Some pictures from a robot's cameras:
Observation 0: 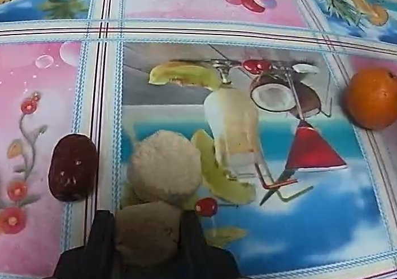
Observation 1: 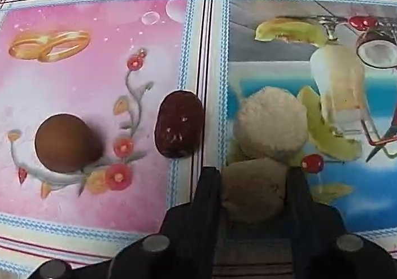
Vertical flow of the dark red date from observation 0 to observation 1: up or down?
Up

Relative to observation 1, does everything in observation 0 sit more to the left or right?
Left

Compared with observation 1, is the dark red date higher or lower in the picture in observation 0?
Lower

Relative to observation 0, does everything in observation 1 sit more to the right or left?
Right

